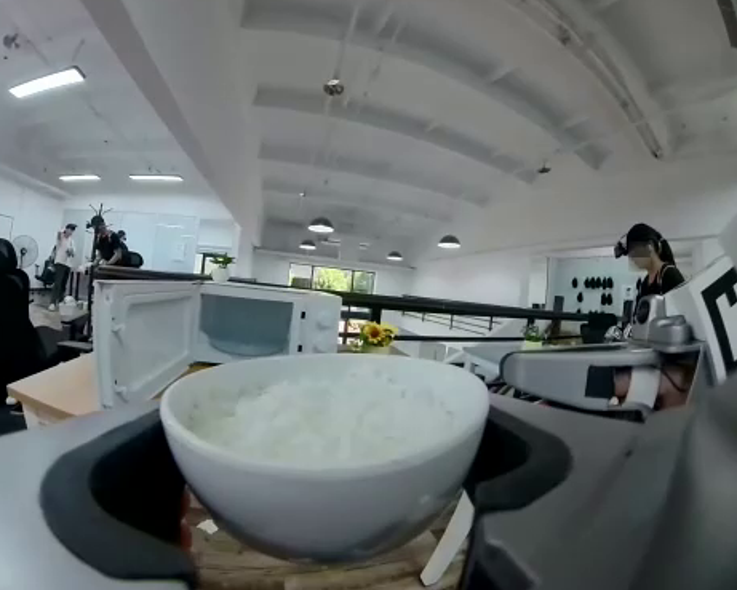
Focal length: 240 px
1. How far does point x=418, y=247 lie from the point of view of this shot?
634.7 cm
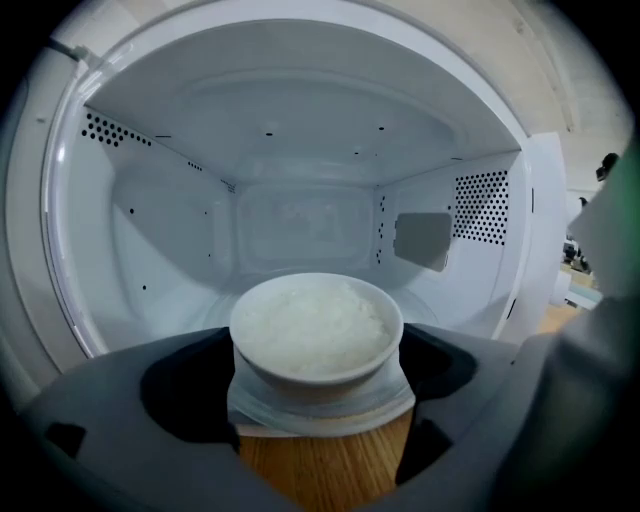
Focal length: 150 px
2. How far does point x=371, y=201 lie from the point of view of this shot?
29.5 cm
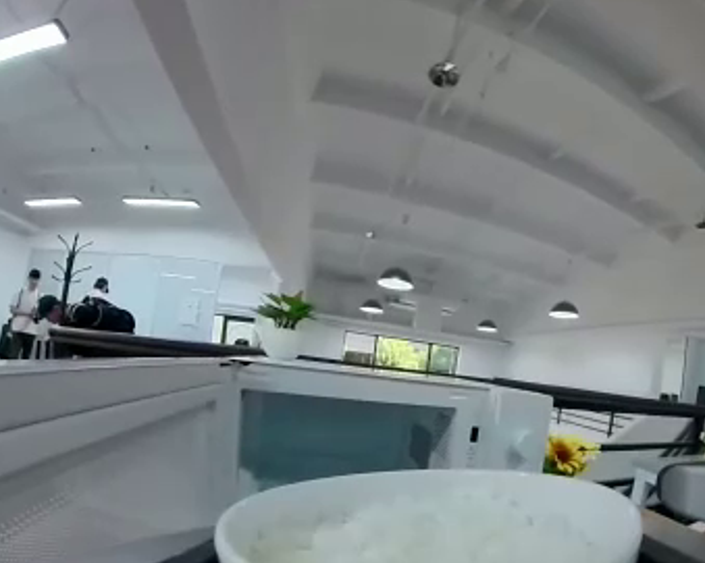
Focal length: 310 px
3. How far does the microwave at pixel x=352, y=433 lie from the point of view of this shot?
58.3 cm
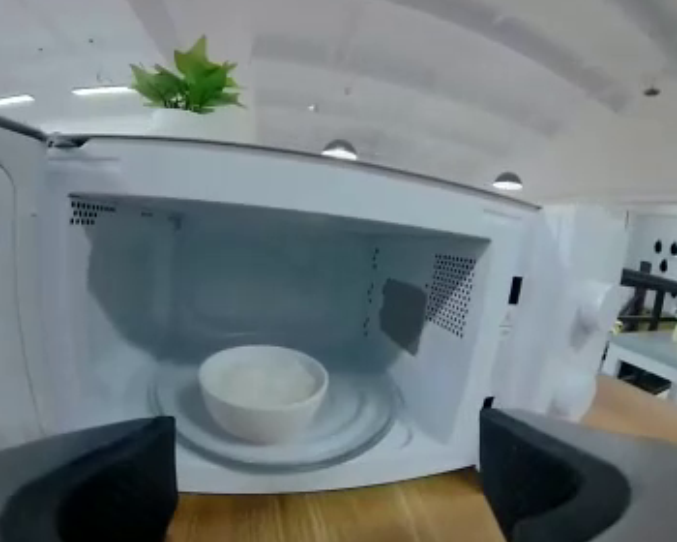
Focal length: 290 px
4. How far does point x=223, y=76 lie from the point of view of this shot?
21.2 cm
